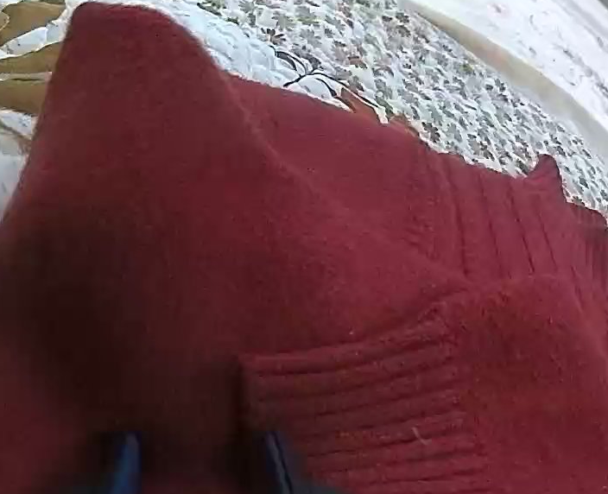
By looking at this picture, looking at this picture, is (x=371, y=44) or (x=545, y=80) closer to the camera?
(x=371, y=44)

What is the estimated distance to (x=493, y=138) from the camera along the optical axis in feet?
1.082

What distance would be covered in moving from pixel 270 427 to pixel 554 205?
261 millimetres

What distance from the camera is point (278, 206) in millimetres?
135

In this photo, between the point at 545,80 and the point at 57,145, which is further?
the point at 545,80

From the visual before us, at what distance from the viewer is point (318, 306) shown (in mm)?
132

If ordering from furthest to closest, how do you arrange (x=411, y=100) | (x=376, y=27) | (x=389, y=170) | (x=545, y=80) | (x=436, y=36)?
(x=545, y=80), (x=436, y=36), (x=376, y=27), (x=411, y=100), (x=389, y=170)

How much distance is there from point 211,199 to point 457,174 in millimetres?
156

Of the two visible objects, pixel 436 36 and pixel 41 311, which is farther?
pixel 436 36

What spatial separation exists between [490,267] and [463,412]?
94 millimetres

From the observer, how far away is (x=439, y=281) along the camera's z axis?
164mm

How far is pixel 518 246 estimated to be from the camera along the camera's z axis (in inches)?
9.58

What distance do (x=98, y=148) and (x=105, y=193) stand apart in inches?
0.43

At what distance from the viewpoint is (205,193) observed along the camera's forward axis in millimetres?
121

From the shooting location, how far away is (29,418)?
9.3 centimetres

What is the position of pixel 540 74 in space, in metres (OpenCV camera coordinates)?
(0.221, -0.161, 0.438)

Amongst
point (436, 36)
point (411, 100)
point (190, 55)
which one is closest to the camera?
point (190, 55)

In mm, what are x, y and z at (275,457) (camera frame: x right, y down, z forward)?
(-5, 42, 101)

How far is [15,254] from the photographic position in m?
0.100

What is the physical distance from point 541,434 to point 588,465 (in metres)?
0.024

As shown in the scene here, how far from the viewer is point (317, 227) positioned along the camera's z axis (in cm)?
14.3

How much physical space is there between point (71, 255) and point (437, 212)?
0.151m

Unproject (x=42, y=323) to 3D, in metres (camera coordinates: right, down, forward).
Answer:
(-0.054, 0.015, 0.100)
